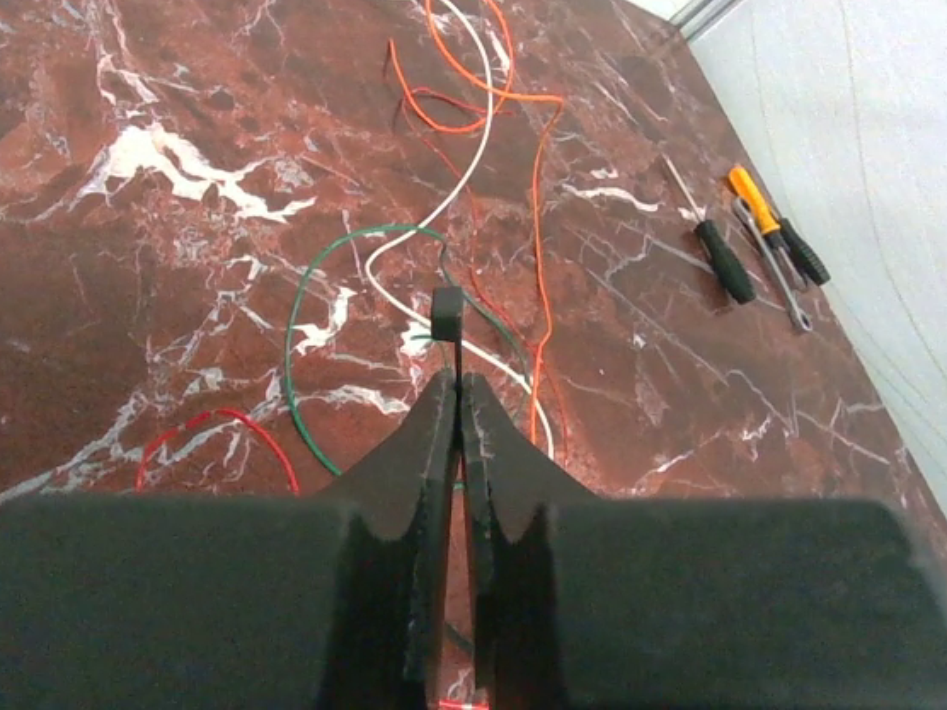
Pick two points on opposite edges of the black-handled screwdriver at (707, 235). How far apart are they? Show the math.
Physical size ≈ 13.7 cm
Opposite edges: (664, 162), (747, 301)
Apparent size = √((747 − 664)² + (301 − 162)²) = 162 px
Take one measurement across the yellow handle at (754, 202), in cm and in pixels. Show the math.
Physical size ≈ 6.9 cm
Opposite edges: (733, 169), (772, 230)
Apparent size = √((772 − 733)² + (230 − 169)²) = 72 px
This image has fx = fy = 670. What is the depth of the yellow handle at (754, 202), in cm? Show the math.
Depth = focal length × physical size / apparent size = 670 × 6.9 / 72 = 64.2 cm
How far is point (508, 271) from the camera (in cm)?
36.6
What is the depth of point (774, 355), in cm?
52.2
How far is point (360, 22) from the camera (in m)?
0.389
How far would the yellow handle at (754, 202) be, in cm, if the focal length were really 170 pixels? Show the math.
Depth = focal length × physical size / apparent size = 170 × 6.9 / 72 = 16.3 cm
